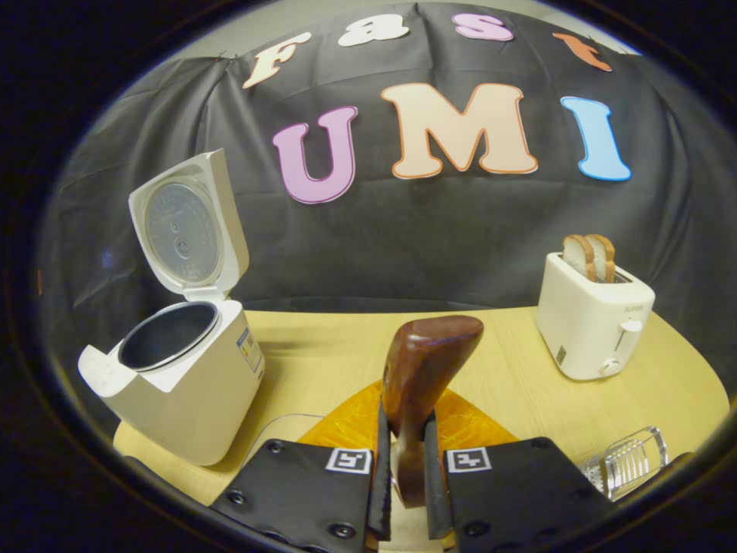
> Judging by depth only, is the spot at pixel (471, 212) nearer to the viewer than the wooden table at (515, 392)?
Nope.
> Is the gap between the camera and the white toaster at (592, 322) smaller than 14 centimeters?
Nope.
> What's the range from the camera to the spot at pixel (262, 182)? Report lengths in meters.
0.675 meters.
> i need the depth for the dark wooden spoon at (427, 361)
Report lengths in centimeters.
7.3 centimeters.
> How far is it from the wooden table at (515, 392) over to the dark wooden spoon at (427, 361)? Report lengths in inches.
12.6 inches.
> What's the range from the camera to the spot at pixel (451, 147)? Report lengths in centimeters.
50.3 centimeters.
